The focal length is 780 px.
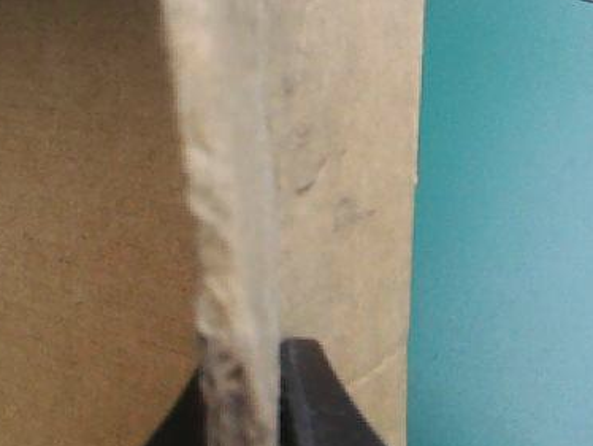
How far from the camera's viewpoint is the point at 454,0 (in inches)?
20.57

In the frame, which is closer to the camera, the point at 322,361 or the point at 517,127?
the point at 322,361

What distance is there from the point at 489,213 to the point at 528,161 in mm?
40

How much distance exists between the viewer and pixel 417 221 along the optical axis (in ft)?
1.526

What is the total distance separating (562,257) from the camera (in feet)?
1.434

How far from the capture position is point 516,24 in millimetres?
503

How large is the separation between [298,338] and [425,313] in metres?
0.328

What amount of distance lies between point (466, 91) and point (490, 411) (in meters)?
0.195

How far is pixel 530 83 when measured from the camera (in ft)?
1.587

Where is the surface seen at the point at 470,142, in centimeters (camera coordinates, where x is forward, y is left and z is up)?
(47.8, -10.4, 4.9)

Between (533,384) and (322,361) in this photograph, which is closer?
(322,361)

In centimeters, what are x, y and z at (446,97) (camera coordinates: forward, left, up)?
(49.4, -9.4, 7.9)

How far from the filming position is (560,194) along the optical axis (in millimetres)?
451

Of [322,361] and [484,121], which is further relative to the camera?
[484,121]

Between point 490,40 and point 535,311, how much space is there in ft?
0.588

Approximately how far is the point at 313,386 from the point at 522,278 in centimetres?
35.6

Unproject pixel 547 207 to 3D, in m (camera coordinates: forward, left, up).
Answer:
(0.450, -0.141, 0.009)

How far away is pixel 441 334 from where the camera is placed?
43.5cm

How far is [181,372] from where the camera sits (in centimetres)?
21.0

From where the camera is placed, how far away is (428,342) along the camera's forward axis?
43.5 cm

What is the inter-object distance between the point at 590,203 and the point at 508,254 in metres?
0.053
